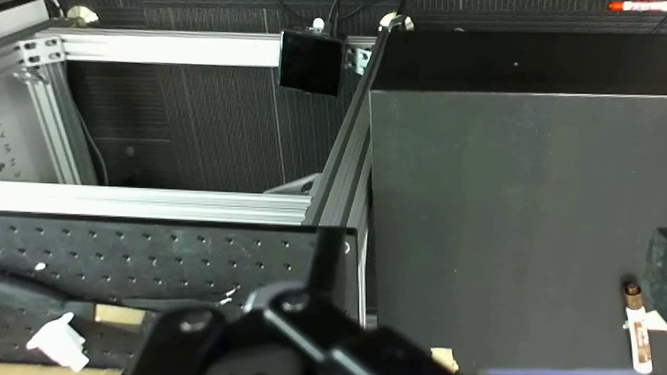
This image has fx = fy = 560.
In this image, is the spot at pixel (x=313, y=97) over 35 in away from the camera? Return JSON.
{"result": true}
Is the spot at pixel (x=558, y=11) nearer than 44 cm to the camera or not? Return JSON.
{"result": false}
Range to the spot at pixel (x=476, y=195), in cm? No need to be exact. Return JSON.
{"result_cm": 54}
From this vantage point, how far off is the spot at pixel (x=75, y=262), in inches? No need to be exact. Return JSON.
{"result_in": 22}
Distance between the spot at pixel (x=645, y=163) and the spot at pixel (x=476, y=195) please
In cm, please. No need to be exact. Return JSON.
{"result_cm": 16}
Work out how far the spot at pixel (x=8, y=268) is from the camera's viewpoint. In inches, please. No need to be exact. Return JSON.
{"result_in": 22}
